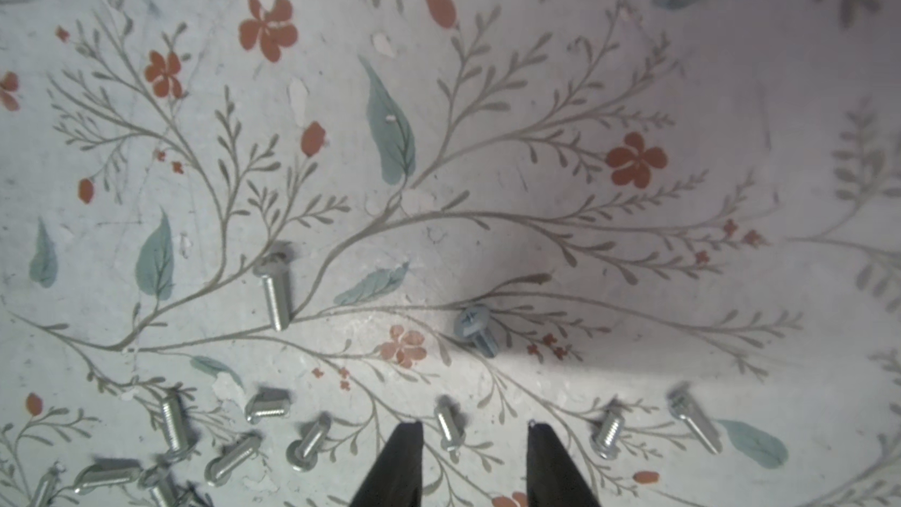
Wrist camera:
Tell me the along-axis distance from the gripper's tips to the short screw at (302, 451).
I'd say 22 millimetres.
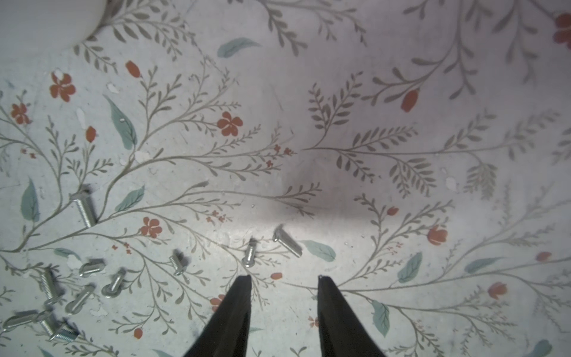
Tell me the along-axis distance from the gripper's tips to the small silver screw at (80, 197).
I'd say 46 millimetres.
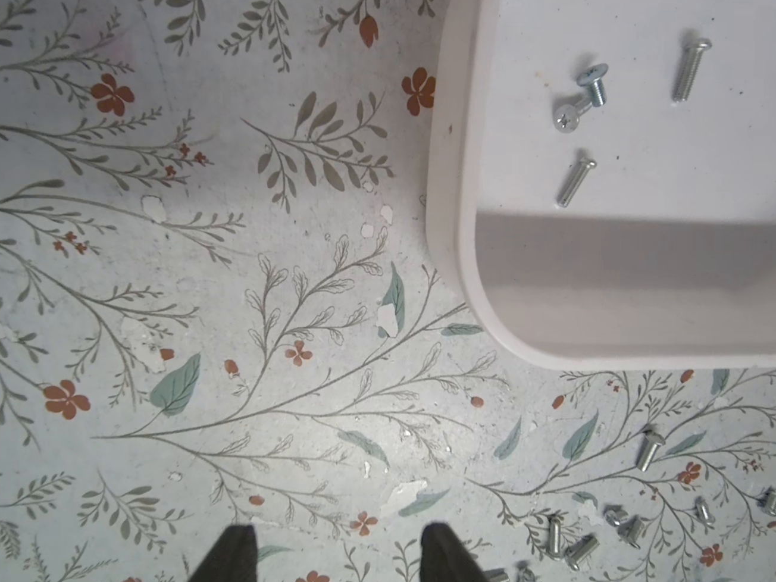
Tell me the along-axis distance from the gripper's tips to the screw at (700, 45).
I'd say 149 millimetres.
